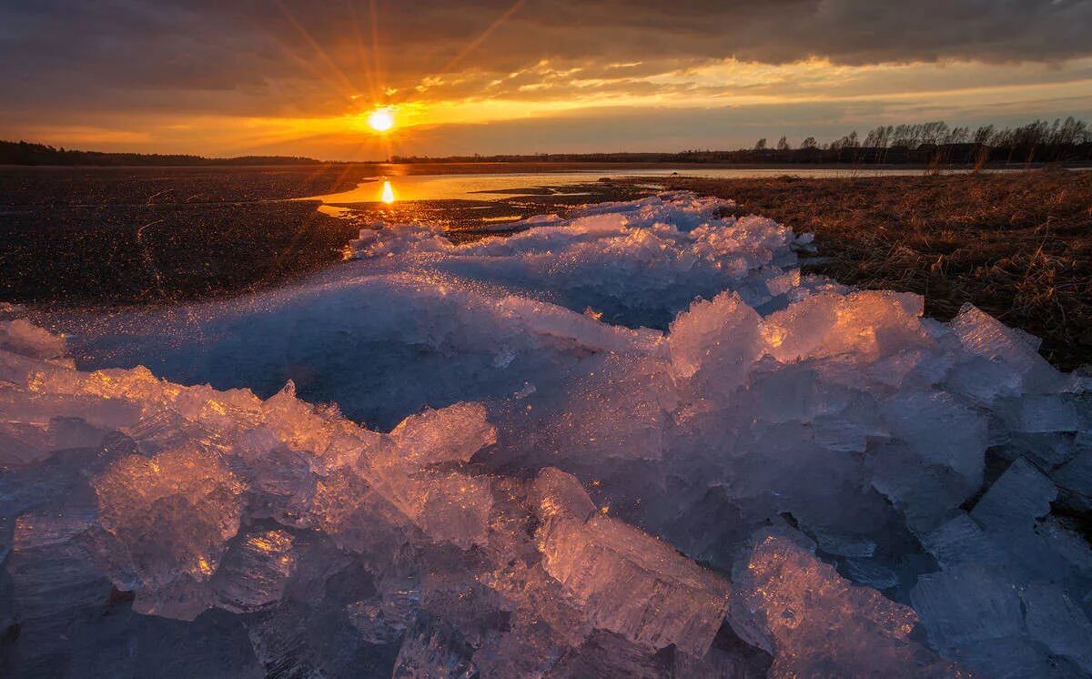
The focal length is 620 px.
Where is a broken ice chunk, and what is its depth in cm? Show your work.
Position in the image: (628, 575)
Edges: (536, 508), (713, 634)
Span in the image = √((713 − 536)² + (634 − 508)²) = 217 px
Actual span ≈ 34.0 cm
Distance = focal length × actual span / span in the image = 620 × 34.0 / 217 = 97.1 cm
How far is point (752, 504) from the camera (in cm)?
115.2
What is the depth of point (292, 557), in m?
1.001
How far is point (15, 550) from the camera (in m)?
0.941
